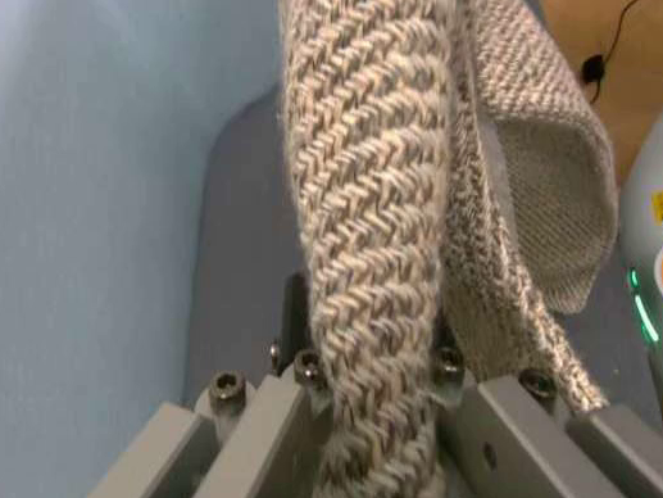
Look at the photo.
[request] Along the viewing direction, how far away is the surface at (x=221, y=307) in inches? Leave out the unit.
[reply] 26.8
[request] is the surface at (x=69, y=448) nearer to camera compared to the surface at (x=83, y=49)
True or false?
[reply] true
[request] I'd like to know the distance between the surface at (x=221, y=307) and the surface at (x=135, y=358). Use inches. Leave out the unit.
[reply] 5.8
[request] Tell me the distance between the surface at (x=83, y=49) and the surface at (x=255, y=257). Use inches. Leave out the unit.
[reply] 13.6
[request] Quick one: depth of the surface at (x=255, y=257) in inches? Leave out the unit.
[reply] 27.3
[request] Could you figure out which of the surface at (x=200, y=130) and the surface at (x=135, y=358) is farther away?
[reply] surface at (x=200, y=130)
[request] Based on this photo, what's the distance between the surface at (x=69, y=448) and the surface at (x=77, y=9) in inches? Leave out the unit.
[reply] 18.3
[request] Find the distance between the surface at (x=77, y=9) and the camera. Use inches. Leave out the unit.
[reply] 23.6
